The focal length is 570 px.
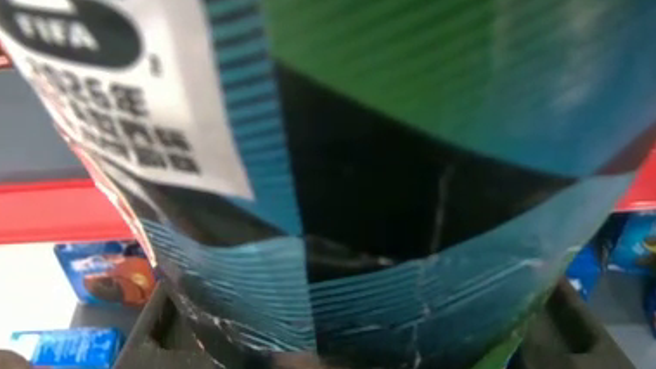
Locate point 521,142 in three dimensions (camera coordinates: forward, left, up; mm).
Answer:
(39, -13, 3)

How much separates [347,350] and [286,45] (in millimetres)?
35

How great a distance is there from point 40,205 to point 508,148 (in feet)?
1.07

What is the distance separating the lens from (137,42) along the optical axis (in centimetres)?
3.3

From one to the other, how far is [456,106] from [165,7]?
18 millimetres

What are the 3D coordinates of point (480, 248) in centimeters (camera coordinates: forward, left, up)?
(4.6, -1.2, -0.5)

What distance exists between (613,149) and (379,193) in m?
0.02

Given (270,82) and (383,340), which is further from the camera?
(383,340)

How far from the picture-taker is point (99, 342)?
56.4 centimetres

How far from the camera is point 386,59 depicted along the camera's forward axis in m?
0.03

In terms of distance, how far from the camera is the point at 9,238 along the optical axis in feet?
1.06

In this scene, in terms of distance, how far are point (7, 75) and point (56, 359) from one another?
1.025ft

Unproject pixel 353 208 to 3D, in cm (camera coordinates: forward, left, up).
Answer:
(4.2, -0.2, -0.2)

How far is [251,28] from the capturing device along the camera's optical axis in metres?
0.03

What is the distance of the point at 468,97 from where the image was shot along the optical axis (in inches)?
1.38

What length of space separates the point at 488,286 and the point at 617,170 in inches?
0.57

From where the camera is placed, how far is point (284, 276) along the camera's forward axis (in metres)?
0.05

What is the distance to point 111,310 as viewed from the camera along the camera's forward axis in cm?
62.7

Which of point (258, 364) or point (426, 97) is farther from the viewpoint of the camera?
point (258, 364)

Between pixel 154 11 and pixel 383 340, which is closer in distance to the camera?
pixel 154 11

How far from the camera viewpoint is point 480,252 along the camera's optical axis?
4.7cm
